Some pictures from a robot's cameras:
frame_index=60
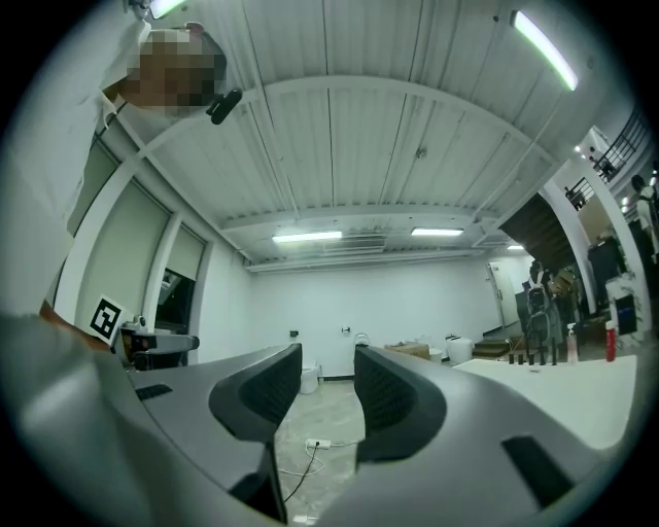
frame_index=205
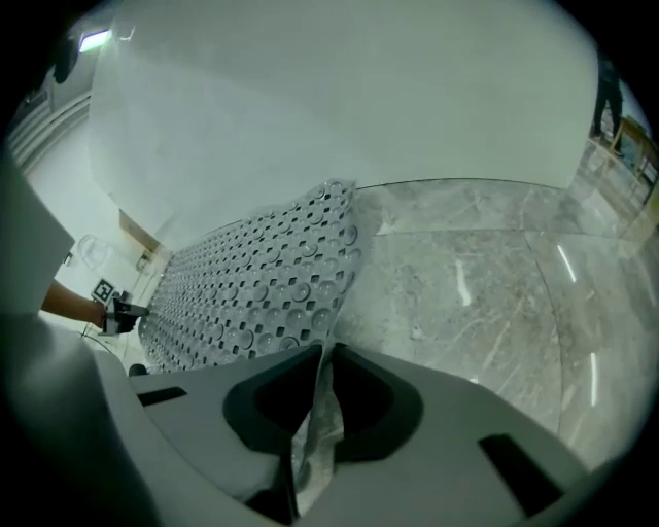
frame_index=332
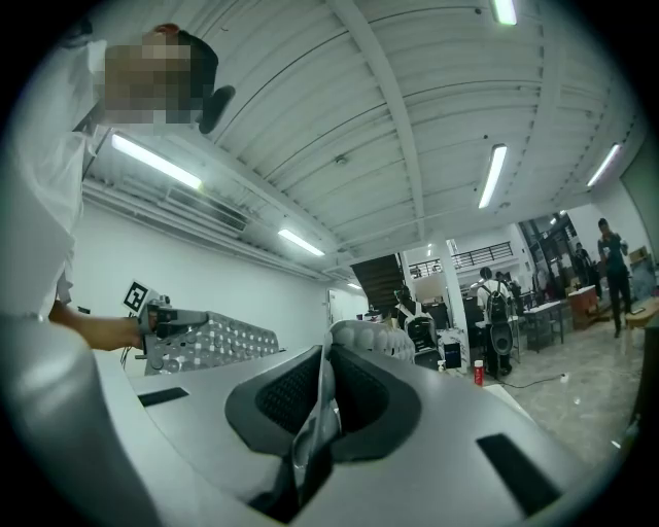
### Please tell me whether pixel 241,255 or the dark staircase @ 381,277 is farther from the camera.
dark staircase @ 381,277

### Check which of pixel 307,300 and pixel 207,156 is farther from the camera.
pixel 307,300

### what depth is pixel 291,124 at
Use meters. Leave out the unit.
1.18

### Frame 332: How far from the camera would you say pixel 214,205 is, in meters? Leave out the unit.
1.85

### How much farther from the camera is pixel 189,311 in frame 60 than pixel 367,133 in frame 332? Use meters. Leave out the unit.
0.69

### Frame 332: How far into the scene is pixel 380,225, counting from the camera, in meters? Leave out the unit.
2.99

